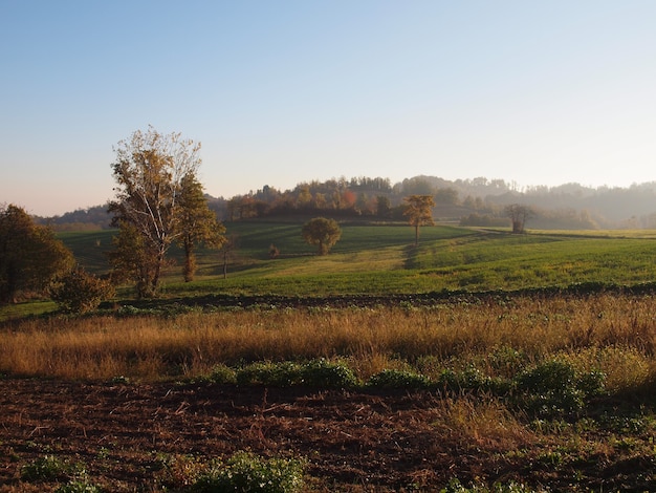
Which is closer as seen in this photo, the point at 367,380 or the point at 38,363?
the point at 367,380

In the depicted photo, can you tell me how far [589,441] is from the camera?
526 cm

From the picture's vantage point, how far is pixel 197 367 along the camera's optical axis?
972cm

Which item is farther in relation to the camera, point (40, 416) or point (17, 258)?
point (17, 258)

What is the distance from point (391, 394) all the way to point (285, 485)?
11.0ft

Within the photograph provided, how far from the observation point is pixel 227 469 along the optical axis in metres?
4.83

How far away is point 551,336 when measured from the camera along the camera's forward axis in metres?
9.58

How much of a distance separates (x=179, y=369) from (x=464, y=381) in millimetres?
6065

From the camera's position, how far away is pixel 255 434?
20.1ft

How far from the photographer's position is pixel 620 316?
1098cm

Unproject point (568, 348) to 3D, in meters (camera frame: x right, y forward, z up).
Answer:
(4.52, 8.68, -1.92)

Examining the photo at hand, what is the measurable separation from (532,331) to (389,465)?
5990 mm

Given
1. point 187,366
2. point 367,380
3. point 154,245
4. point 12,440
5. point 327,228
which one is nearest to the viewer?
point 12,440

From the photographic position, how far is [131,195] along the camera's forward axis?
114 feet

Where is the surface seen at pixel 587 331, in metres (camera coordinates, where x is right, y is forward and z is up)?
(5.34, 9.51, -1.76)

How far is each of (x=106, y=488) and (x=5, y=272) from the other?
4721cm

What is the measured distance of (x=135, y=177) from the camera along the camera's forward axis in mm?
33812

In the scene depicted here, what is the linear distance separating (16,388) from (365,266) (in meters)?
44.3

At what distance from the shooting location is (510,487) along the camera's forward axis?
165 inches

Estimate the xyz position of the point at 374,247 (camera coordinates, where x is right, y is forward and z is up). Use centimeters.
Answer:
(769, 7619, -9)

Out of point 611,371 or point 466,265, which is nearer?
point 611,371

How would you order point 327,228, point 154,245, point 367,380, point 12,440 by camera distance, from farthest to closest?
1. point 327,228
2. point 154,245
3. point 367,380
4. point 12,440

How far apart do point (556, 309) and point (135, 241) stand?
27784 millimetres
